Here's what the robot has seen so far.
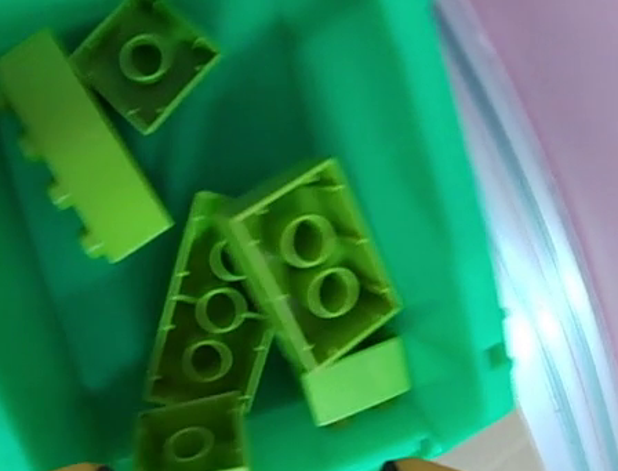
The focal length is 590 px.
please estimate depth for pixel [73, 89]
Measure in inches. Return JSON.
{"value_in": 5.5}
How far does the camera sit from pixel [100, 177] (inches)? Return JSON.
{"value_in": 5.6}
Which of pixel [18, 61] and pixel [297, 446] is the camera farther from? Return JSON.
{"value": "pixel [297, 446]"}
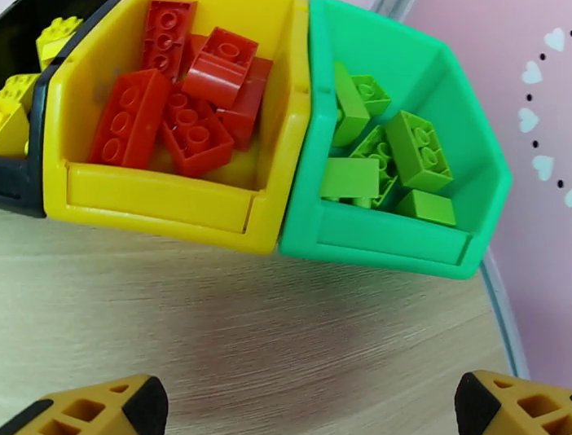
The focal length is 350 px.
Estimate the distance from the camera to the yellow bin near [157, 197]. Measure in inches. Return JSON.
{"value_in": 5.7}
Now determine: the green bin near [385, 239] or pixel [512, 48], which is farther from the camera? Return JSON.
{"value": "pixel [512, 48]"}
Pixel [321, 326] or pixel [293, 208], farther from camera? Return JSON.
{"value": "pixel [321, 326]"}
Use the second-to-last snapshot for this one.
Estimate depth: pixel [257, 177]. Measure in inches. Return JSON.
{"value_in": 7.3}
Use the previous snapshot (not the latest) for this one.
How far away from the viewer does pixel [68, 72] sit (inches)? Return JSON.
{"value_in": 5.4}
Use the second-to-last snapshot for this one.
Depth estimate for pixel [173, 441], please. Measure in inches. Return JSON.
{"value_in": 5.8}
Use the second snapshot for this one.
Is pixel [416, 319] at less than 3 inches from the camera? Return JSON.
{"value": false}
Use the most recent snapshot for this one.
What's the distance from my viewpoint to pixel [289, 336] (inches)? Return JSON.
{"value_in": 6.7}
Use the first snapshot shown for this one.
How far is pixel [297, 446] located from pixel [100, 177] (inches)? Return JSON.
{"value_in": 4.0}
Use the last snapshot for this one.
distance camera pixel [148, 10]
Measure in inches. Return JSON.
{"value_in": 7.4}
